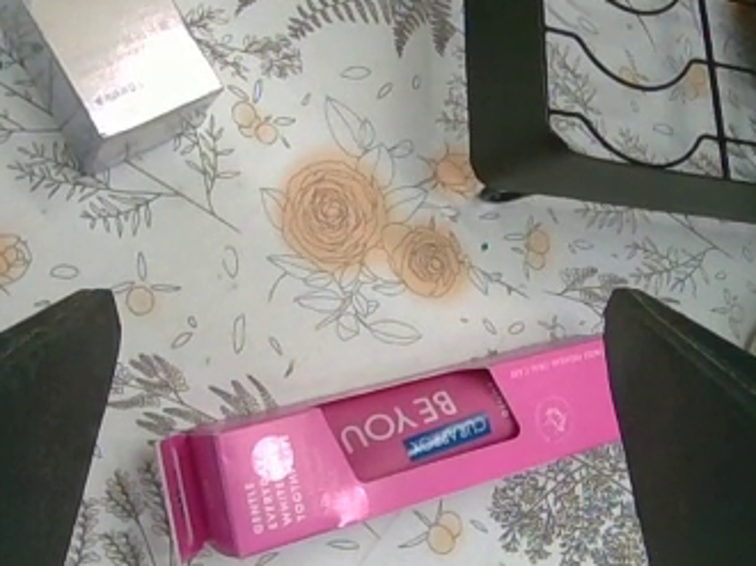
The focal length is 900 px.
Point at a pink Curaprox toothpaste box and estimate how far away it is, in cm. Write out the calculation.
Pixel: (280, 477)
Endpoints: (375, 390), (404, 508)
Apparent span = sqrt((404 - 375)**2 + (508 - 390)**2) = 122 px
Physical span ~ 3.8 cm
Distance = focal length * physical span / apparent span = 900 * 3.8 / 122 = 28.0 cm
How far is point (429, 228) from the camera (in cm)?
34.5
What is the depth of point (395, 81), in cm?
35.6
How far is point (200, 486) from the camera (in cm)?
26.9
